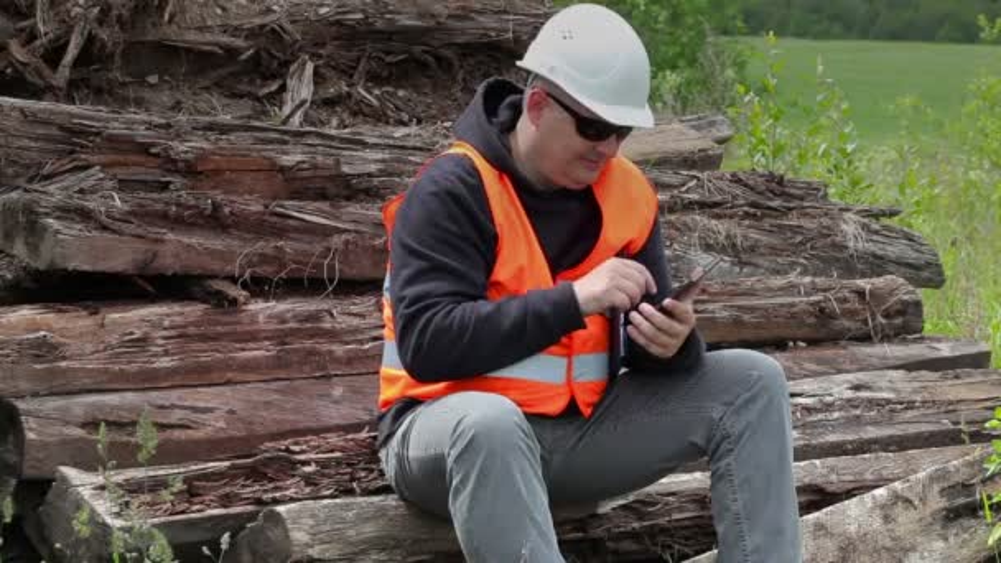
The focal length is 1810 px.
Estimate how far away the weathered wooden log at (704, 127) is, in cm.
857.0
